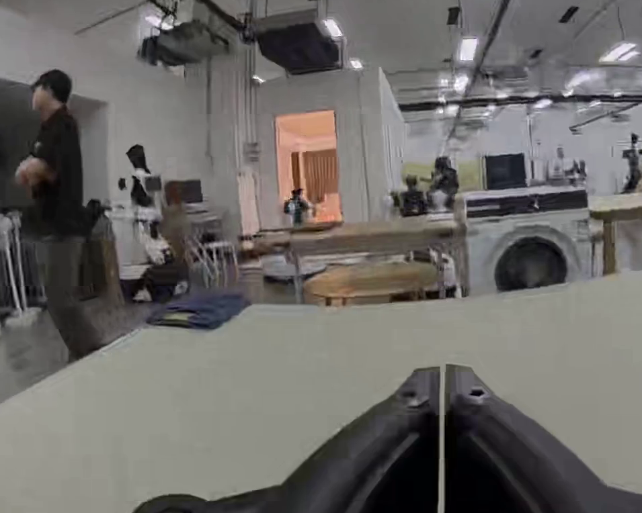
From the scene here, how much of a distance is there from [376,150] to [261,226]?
2439 mm

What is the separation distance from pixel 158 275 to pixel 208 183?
3078mm

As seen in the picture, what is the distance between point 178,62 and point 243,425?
21.863 feet

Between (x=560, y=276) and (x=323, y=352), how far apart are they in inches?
49.50

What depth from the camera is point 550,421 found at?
0.44 meters

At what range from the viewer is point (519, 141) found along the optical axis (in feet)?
24.00

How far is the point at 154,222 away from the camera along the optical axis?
150.94 inches

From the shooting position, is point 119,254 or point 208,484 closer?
point 208,484

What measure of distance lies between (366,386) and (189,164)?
19.850 feet

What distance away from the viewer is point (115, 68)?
448.4 centimetres

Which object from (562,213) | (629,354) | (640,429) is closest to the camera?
(640,429)

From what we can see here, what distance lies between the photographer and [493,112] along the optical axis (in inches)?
292.94

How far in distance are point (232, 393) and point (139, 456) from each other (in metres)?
0.23

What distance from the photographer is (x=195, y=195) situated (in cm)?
572.8

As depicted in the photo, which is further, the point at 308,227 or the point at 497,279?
the point at 308,227

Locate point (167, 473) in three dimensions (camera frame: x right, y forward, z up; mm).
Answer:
(-230, 469, -298)

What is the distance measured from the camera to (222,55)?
5911 mm

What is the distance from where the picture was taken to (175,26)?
190.88 inches

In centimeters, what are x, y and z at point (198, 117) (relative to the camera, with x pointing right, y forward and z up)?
(-220.1, 620.0, 225.2)

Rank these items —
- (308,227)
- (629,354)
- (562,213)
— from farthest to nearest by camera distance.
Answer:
(308,227), (562,213), (629,354)

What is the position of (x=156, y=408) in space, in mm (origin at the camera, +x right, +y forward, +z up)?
(-313, 650, -278)

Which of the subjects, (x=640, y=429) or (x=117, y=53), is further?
(x=117, y=53)

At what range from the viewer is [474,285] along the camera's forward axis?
1.59 metres
